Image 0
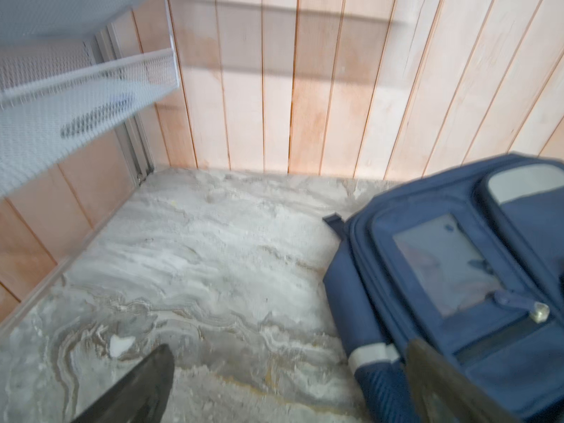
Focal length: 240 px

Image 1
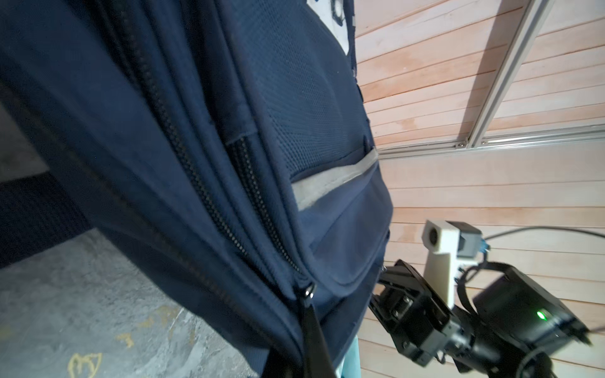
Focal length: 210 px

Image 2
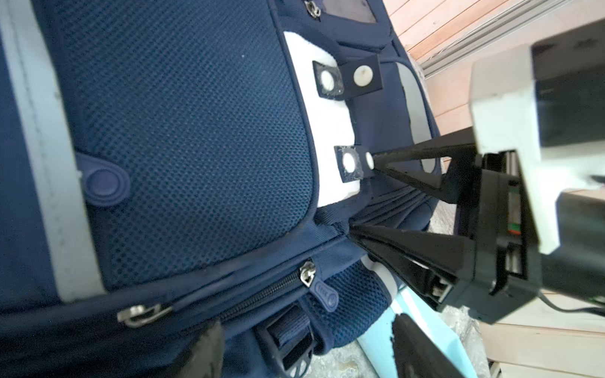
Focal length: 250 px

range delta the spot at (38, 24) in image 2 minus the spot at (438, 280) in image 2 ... -66 mm
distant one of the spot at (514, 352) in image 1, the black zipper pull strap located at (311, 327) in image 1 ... The spot at (514, 352) in image 1
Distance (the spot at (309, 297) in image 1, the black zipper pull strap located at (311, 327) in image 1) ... 13 mm
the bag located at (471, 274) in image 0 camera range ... 193 mm
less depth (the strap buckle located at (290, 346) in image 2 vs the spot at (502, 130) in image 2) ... The spot at (502, 130) in image 2
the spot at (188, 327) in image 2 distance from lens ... 106 mm
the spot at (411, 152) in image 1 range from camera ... 824 mm
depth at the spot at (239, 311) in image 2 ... 119 mm
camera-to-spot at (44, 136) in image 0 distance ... 174 mm
